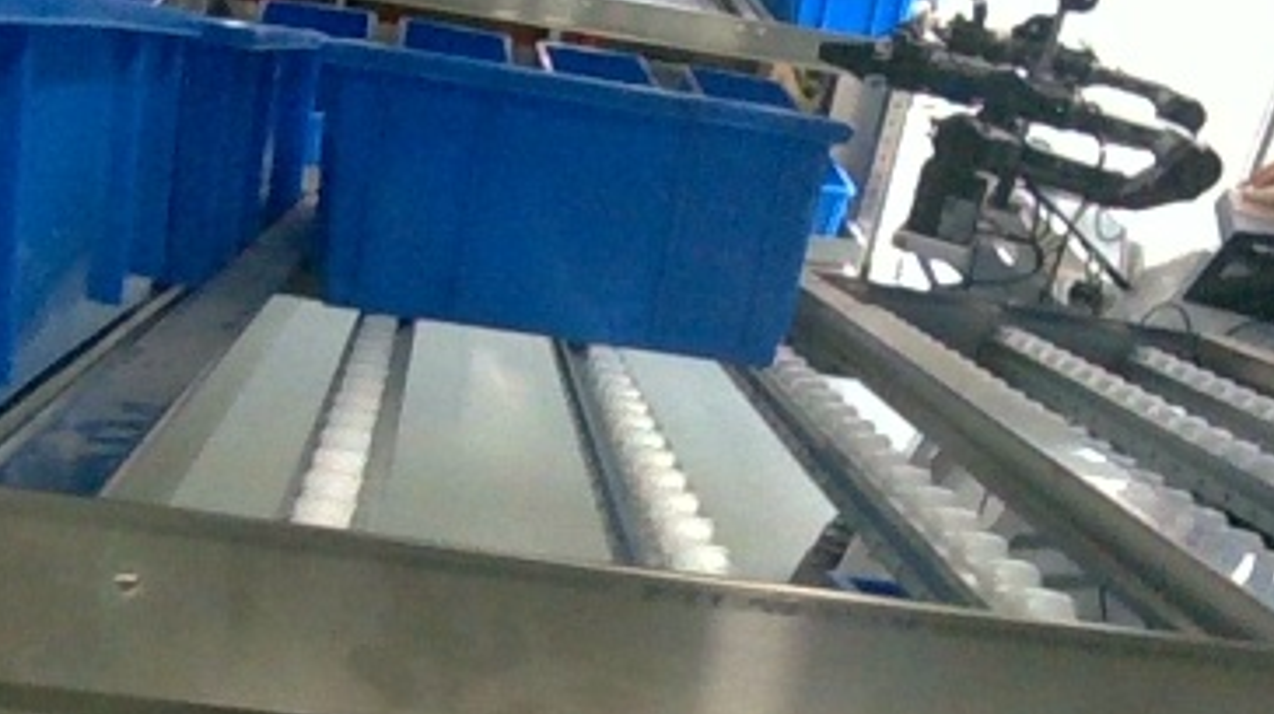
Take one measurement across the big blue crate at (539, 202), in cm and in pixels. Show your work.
Actual size ≈ 30.9 cm
Edge pixels: (327, 172), (805, 240)
Size in the image = sqrt((805 - 327)^2 + (240 - 172)^2) = 483 px
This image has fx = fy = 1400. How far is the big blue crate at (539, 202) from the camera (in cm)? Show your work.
Depth = focal length * actual size / size in the image = 1400 * 30.9 / 483 = 89.6 cm
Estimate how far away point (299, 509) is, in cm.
63.1
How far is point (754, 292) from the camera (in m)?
0.911
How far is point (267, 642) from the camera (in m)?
0.441
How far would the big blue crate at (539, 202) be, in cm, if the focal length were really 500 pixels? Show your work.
Depth = focal length * actual size / size in the image = 500 * 30.9 / 483 = 32.0 cm
